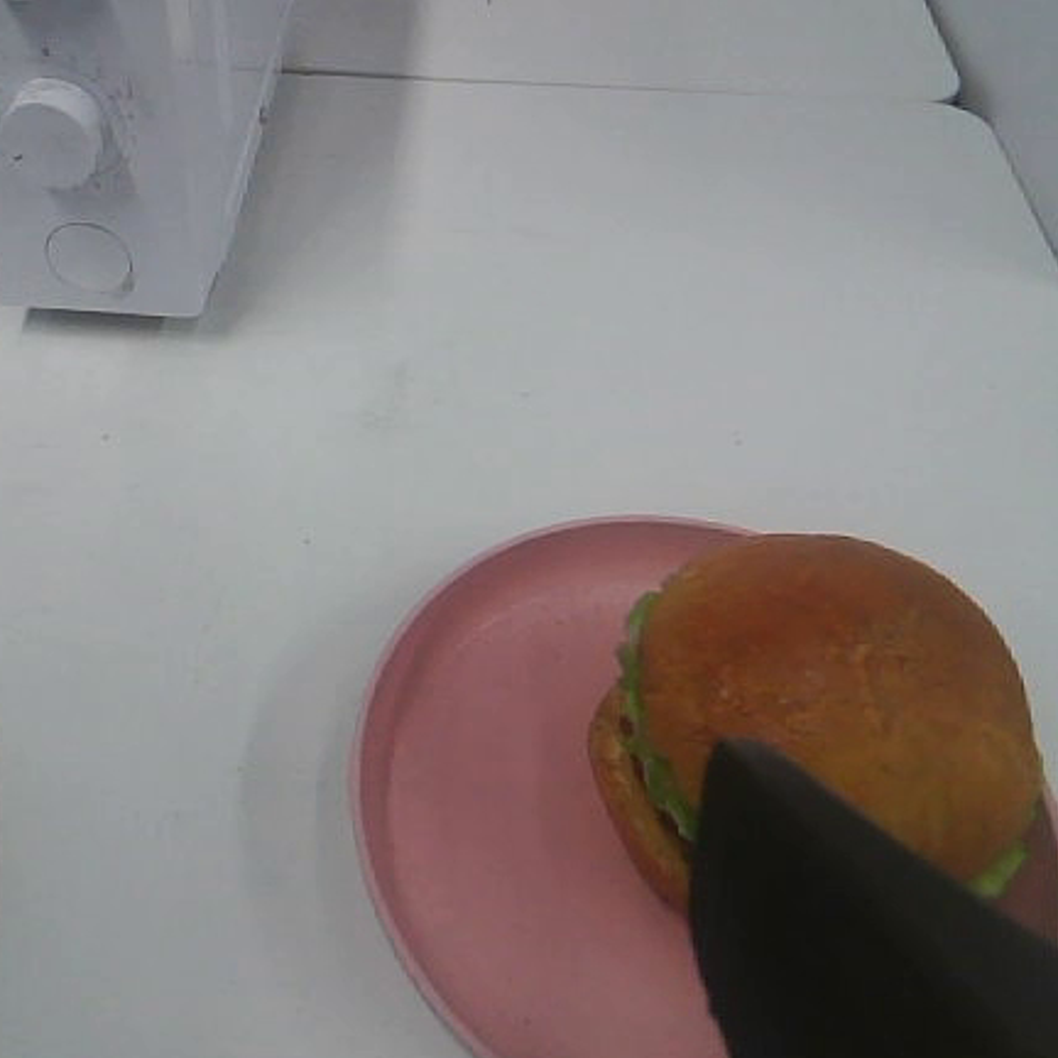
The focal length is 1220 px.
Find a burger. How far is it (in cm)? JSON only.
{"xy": [833, 696], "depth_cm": 29.3}
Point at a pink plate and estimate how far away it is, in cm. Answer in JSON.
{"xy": [478, 865], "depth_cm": 36.3}
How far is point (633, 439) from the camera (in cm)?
49.6
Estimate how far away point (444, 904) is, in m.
0.354
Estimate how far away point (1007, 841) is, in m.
0.299
